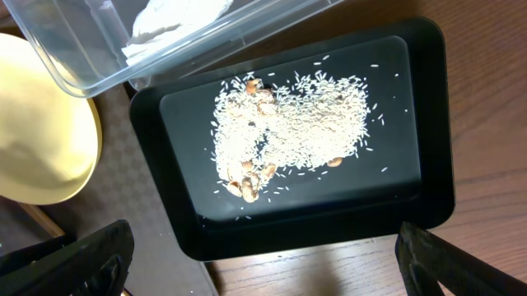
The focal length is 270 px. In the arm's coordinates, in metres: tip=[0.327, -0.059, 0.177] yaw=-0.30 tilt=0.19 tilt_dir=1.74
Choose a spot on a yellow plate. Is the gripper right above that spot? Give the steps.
Yellow plate: pixel (50, 123)
Spot straight below the gripper: (278, 135)
Offset right in the image ≈ -0.256 m
Offset up in the image ≈ 0.007 m
Image right, in the arm's axes = (cos(yaw), sin(yaw)) = (cos(-0.30), sin(-0.30)) = (0.955, -0.296)
Image up, in the arm's axes = (-sin(yaw), cos(yaw)) = (0.296, 0.955)
Move = offset right × image right + offset up × image up = -0.256 × (0.955, -0.296) + 0.007 × (0.296, 0.955) = (-0.242, 0.082) m
New position = tip + move = (0.327, -0.059) + (-0.242, 0.082) = (0.085, 0.023) m
Length of the move = √((-0.242)² + 0.082²) = 0.256 m
Lined up (within 0.02 m)? 0.256 ≥ 0.02, so no
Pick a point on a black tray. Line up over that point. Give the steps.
Black tray: pixel (352, 205)
Spot straight below the gripper: (278, 135)
Offset right in the image ≈ 0.082 m
Offset up in the image ≈ -0.077 m
Image right, in the arm's axes = (cos(yaw), sin(yaw)) = (cos(-0.30), sin(-0.30)) = (0.955, -0.296)
Image up, in the arm's axes = (-sin(yaw), cos(yaw)) = (0.296, 0.955)
Move = offset right × image right + offset up × image up = 0.082 × (0.955, -0.296) + (-0.077) × (0.296, 0.955) = (0.056, -0.098) m
New position = tip + move = (0.327, -0.059) + (0.056, -0.098) = (0.383, -0.157) m
Length of the move = √(0.056² + (-0.098)²) = 0.113 m
Lined up already (within 0.02 m)? 0.113 ≥ 0.02, so no
